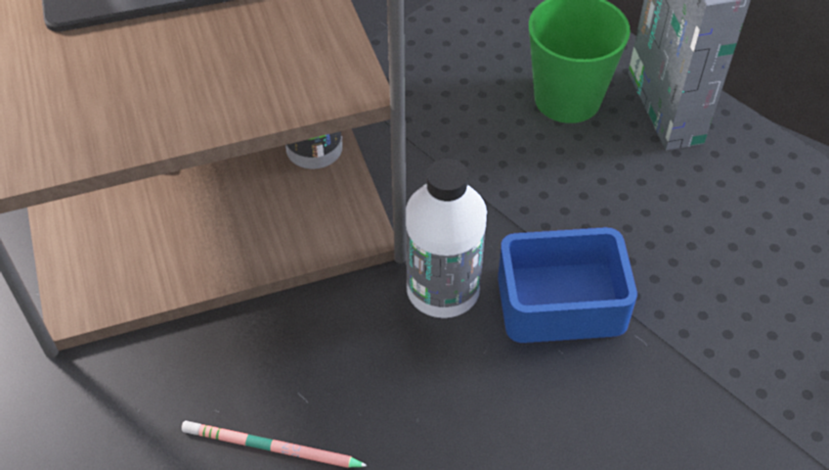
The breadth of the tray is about 4.1 inches.
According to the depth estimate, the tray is 34.3 inches from the camera.
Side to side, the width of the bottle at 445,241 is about 2.3 inches.
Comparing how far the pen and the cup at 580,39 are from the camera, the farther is the cup.
